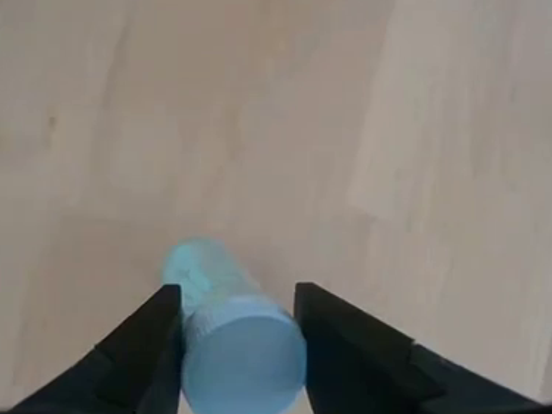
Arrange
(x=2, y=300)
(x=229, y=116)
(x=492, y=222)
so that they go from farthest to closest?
(x=492, y=222), (x=229, y=116), (x=2, y=300)

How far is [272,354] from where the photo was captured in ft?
0.305

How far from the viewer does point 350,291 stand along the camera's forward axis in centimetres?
17.5

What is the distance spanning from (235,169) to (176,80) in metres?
0.038

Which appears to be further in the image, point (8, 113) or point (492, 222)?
point (492, 222)

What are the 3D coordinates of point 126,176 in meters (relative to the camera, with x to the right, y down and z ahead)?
(-0.051, -0.010, 0.158)

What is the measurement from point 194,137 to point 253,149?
2.1cm

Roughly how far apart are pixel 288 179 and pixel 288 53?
0.153 ft

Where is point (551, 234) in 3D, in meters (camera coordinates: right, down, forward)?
(0.104, 0.011, 0.199)

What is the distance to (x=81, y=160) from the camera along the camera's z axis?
15.5cm

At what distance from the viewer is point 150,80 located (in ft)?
0.538

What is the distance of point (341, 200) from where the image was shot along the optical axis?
0.583ft

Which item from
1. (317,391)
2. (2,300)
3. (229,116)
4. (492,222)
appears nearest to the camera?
(317,391)

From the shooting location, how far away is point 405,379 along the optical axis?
66 millimetres

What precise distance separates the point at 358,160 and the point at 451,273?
5.4 centimetres

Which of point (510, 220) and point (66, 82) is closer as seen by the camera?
point (66, 82)

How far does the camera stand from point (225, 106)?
0.557 ft

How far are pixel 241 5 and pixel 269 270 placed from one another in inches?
3.81

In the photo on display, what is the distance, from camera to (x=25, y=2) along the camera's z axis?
15.5 centimetres

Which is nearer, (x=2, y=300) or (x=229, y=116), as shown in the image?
(x=2, y=300)

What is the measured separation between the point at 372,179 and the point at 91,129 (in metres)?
0.102

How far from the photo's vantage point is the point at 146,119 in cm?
16.2

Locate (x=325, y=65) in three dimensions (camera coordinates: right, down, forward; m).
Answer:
(0.017, -0.052, 0.181)
